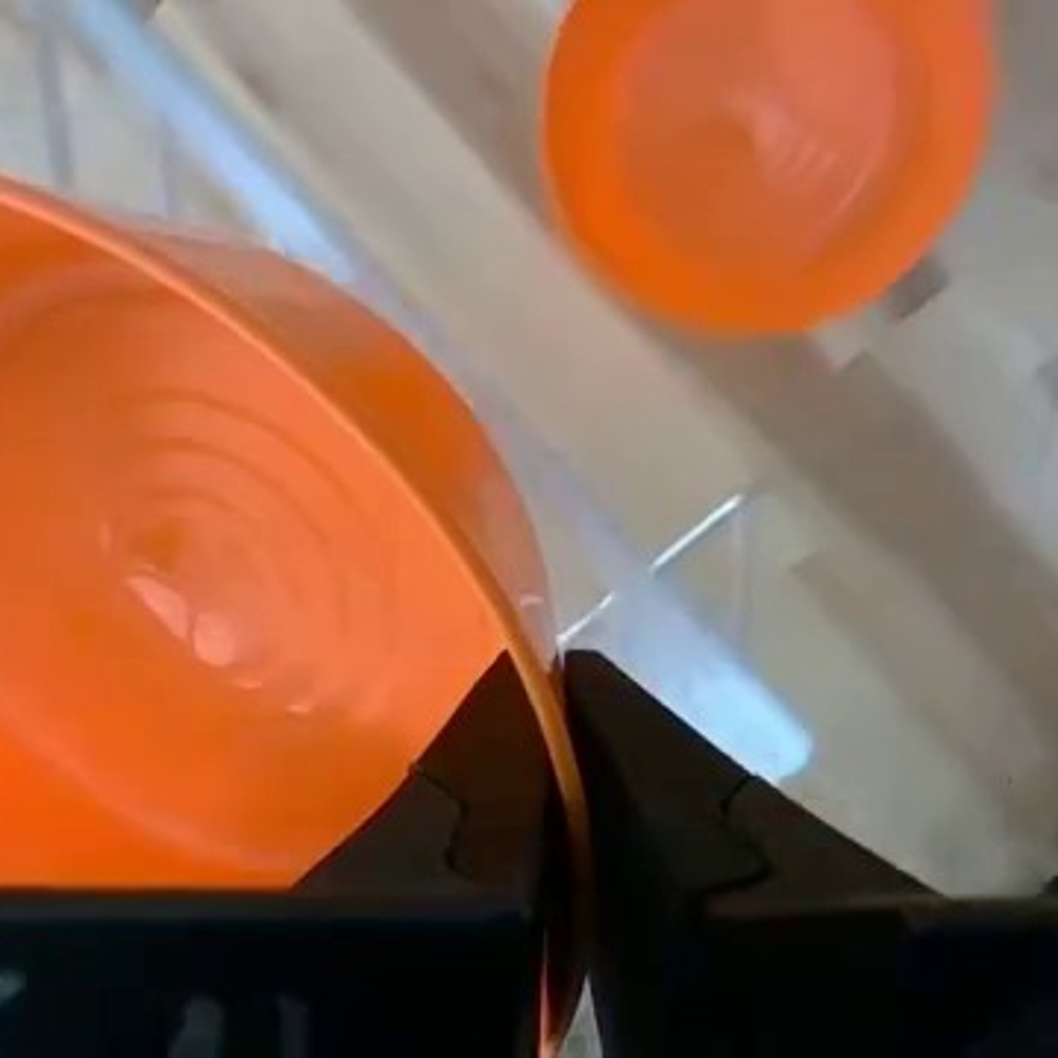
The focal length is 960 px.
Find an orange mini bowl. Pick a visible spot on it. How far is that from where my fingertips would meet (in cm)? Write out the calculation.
Where the fingertips would meet: pixel (569, 703), depth ≈ 11.0 cm
Orange mini bowl: pixel (762, 130), depth ≈ 30.0 cm
Forward = object depth − fingertip depth = 30.0 − 11.0 = 19.0 cm
Right of the fingertips ≈ 7.9 cm
Down from the fingertips ≈ -14.8 cm
Total distance = √(forward² + right² + down²) = √(19.0² + 7.9² + (-14.8)²) = 25.3 cm
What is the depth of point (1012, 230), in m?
0.30
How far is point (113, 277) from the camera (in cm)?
12.2
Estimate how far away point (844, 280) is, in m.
0.28
